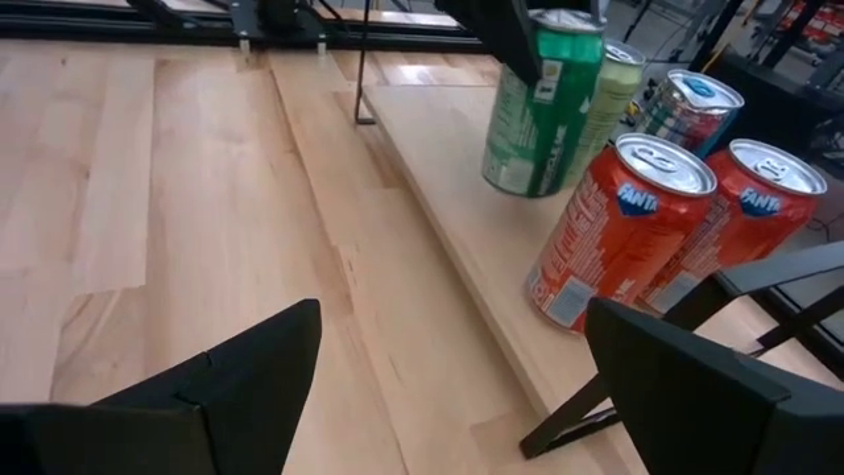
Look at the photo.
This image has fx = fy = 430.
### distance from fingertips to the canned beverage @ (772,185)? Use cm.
23.6 centimetres

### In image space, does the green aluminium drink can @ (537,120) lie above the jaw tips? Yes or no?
Yes

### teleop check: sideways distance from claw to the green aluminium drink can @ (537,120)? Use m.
0.066 metres to the right

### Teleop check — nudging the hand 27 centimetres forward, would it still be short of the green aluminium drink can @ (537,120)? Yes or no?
No

